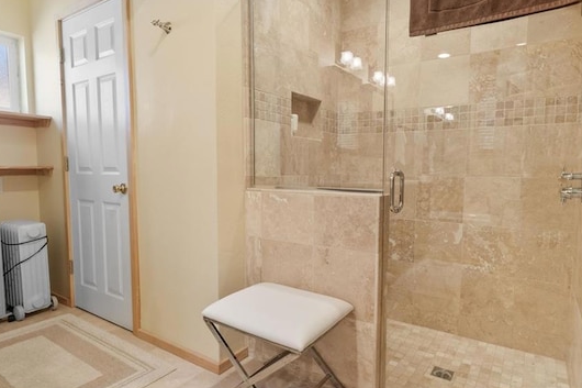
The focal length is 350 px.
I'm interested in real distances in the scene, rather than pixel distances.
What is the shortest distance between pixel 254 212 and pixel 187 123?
1.95 feet

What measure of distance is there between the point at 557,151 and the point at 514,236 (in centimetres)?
52

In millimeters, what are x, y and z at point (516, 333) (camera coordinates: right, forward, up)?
(1321, 1984, -815)

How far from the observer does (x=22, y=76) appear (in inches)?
116

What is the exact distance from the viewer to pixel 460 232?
2154 mm

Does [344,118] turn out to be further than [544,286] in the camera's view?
Yes

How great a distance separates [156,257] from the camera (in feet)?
7.02

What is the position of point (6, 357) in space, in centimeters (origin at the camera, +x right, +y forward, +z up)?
(-159, 205, -92)

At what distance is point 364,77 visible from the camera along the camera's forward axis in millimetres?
2541

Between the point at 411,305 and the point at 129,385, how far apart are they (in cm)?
166

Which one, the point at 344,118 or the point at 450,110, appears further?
the point at 344,118

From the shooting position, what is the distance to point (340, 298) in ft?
5.46

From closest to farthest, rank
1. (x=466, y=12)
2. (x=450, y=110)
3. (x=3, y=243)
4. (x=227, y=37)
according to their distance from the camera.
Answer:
(x=466, y=12) → (x=227, y=37) → (x=450, y=110) → (x=3, y=243)

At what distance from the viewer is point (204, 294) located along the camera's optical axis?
1912mm

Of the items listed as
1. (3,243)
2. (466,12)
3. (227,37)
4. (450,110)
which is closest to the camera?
(466,12)

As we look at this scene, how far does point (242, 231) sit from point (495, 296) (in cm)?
156

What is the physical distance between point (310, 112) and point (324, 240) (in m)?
1.11

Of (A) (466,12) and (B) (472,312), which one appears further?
(B) (472,312)

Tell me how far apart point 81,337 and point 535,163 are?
2.91 metres

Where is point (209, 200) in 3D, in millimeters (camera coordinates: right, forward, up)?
(-421, 1843, -34)

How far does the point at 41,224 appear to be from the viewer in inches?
103

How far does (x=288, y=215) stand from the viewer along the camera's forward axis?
1.83m

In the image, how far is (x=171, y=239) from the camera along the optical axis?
2.04 meters
